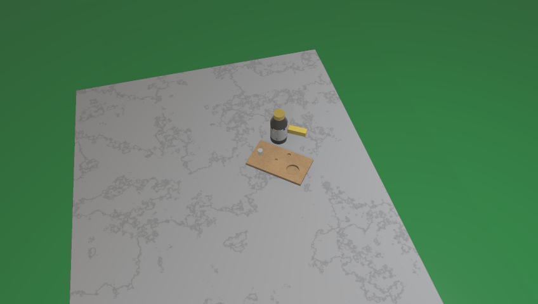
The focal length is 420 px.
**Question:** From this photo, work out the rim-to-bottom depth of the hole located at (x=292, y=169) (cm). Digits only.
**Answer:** 0.7

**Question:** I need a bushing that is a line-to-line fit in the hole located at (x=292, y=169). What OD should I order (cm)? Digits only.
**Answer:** 3.4

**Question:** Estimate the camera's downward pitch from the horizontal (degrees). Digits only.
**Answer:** 52

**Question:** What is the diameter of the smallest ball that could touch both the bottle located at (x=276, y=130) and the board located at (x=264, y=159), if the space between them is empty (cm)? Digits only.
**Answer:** 1.1

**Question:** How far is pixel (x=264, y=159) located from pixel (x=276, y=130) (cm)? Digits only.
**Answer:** 8.2

